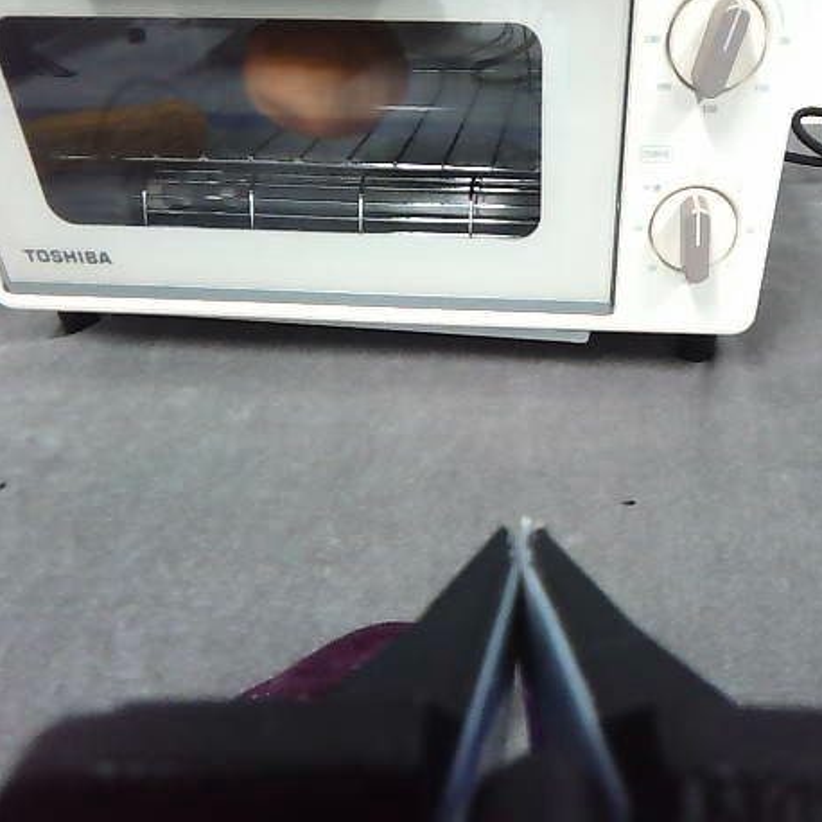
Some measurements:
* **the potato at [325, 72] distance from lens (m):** 0.327
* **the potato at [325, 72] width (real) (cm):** 4.4
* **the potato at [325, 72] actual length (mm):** 65
